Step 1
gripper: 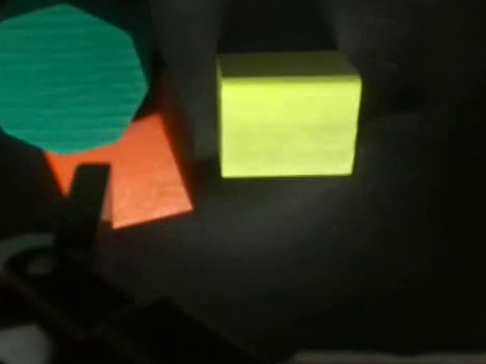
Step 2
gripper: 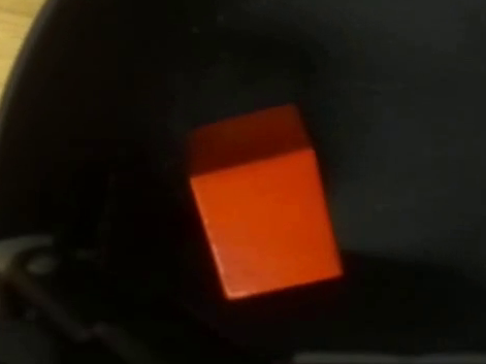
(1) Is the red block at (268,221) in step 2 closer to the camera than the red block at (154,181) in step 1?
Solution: yes
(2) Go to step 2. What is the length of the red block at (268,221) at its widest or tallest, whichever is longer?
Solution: around 4.3 centimeters
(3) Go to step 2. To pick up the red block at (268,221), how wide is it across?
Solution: around 2.8 centimeters
